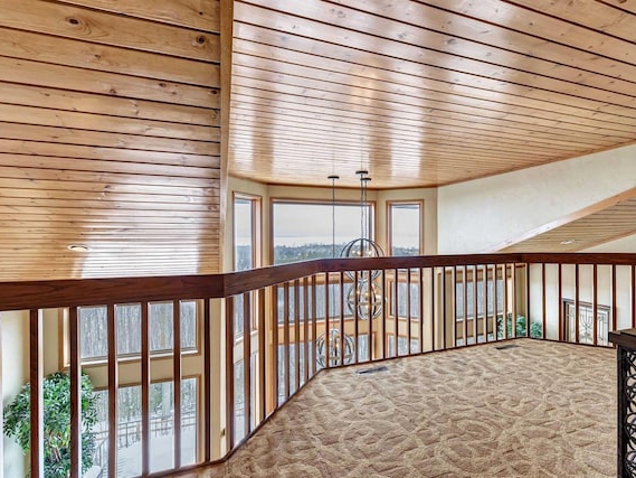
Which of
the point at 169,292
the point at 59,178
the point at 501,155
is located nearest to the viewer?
the point at 169,292

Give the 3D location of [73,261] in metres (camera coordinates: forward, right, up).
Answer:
(4.86, -3.10, -0.28)

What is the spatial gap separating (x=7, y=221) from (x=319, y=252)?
5144mm

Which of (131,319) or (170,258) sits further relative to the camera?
(131,319)

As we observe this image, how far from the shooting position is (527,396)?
109 inches

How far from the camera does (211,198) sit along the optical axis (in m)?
3.55

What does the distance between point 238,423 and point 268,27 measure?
6.59m

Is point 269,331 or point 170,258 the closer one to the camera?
point 170,258

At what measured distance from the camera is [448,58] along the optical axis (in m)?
2.19

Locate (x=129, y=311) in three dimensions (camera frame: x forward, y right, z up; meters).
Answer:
(6.43, -3.17, -1.22)

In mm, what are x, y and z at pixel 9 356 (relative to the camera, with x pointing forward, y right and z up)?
(5281, -4226, -1607)

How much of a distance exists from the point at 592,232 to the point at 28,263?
26.1 ft

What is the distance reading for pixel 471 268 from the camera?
700cm

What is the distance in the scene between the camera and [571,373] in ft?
10.4

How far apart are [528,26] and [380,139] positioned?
6.50 feet

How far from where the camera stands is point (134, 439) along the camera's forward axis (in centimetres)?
599

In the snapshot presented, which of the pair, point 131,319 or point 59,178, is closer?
point 59,178

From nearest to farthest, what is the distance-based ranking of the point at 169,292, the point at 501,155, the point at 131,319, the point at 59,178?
the point at 169,292 < the point at 59,178 < the point at 501,155 < the point at 131,319

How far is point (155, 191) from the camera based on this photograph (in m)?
3.32

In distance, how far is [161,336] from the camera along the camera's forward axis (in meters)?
6.63

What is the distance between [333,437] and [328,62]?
7.22ft

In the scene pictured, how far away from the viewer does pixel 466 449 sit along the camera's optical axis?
2.13 metres

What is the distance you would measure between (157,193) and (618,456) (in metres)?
3.46
